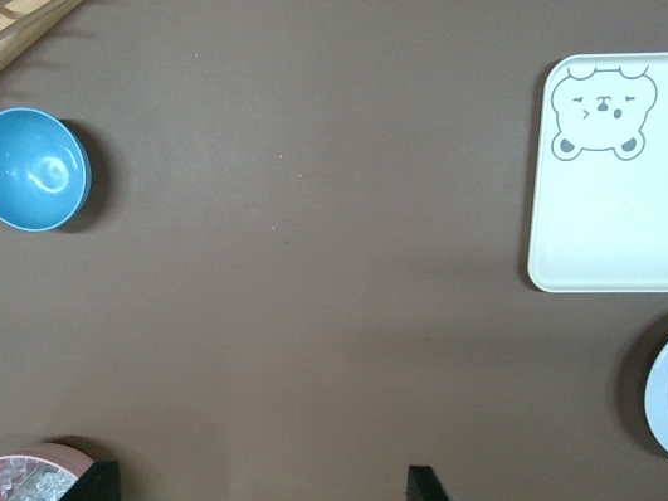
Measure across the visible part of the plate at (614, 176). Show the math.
True span ≈ 26.9 cm
Edge pixels: (611, 54), (611, 291)
Span in the image = 291 − 54 = 237 px
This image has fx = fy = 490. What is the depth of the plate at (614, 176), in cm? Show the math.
Distance from the camera = focal length × true span ÷ span in the image = 490 × 26.9 ÷ 237 = 55.6 cm
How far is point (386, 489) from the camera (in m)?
0.669
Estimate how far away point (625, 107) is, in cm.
54.7
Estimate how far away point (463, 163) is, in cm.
57.3
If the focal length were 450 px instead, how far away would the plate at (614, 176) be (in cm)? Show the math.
Distance from the camera = focal length × true span ÷ span in the image = 450 × 26.9 ÷ 237 = 51.1 cm
